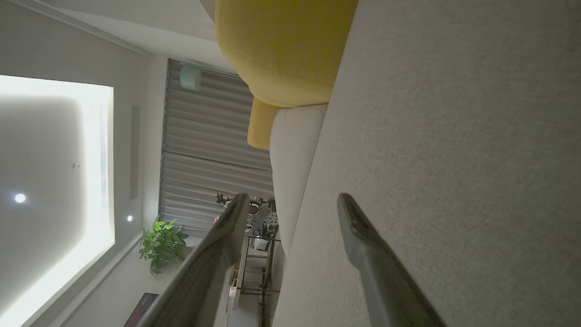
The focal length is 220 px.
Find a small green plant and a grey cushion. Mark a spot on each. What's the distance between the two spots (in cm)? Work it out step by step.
Small green plant: at (162, 244), depth ≈ 333.4 cm
Grey cushion: at (448, 146), depth ≈ 14.9 cm
Gap in the image plane ≈ 224.6 cm
Depth gap = 333.4 − 14.9 = 318.5 cm
Distance = √(gap in the image plane² + depth gap²) = √(224.6² + 318.5²) = 389.7 cm
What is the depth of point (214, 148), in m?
3.82
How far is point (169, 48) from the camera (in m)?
2.47
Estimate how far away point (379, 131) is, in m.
0.23
